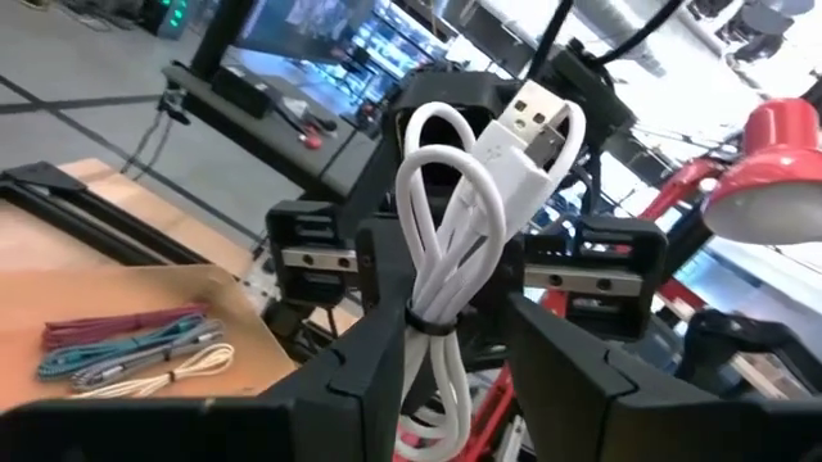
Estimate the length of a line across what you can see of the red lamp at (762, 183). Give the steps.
Physical size ≈ 14.2 cm
Edges: (762, 104), (762, 243)
Size in the image = 243 - 104 = 139 px
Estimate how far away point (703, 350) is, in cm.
67.7
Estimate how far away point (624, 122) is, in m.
0.230
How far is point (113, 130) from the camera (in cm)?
241.9
